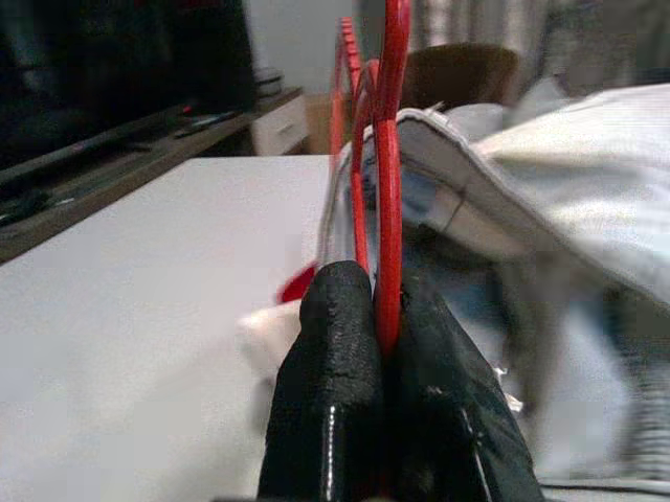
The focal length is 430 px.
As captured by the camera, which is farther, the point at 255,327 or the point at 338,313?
the point at 255,327

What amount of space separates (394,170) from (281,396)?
40mm

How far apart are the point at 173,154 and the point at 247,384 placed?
84.5cm

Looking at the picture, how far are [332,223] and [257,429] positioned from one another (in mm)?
181

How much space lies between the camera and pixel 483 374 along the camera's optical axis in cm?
6.2

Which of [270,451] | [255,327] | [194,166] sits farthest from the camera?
[194,166]

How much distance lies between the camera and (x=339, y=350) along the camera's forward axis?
6.2cm

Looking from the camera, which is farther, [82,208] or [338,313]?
[82,208]

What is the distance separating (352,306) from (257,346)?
186 millimetres

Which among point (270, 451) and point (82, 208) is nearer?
point (270, 451)

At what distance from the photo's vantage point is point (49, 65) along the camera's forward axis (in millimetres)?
926

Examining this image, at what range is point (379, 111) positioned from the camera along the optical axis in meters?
0.07

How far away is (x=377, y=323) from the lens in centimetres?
7.0

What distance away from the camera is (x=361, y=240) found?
118 mm

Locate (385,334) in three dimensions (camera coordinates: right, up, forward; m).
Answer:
(0.008, -0.013, 0.069)

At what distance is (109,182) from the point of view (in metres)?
0.86

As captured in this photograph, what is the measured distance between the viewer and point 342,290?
0.07 meters

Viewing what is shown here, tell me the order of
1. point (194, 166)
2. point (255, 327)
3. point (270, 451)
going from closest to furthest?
1. point (270, 451)
2. point (255, 327)
3. point (194, 166)

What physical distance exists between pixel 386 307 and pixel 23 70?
1.12 meters

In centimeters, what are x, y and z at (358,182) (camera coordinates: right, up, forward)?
(0.6, 2.1, 12.1)

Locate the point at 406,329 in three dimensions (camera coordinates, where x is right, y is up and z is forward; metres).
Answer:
(0.011, -0.012, 0.068)

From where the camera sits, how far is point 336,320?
6.7 centimetres
